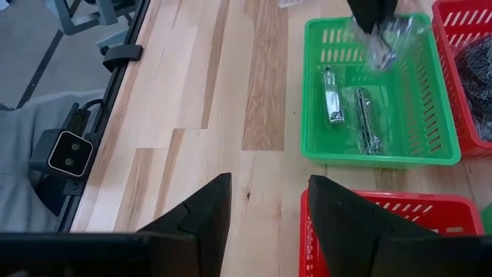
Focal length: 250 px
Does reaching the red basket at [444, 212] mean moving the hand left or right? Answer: right
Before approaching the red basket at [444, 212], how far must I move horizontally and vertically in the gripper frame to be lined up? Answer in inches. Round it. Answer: 5 in right; 2 in down
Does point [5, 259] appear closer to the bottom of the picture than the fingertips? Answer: yes
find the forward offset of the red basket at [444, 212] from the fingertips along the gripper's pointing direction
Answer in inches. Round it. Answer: 2 in
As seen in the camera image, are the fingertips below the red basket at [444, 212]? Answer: no
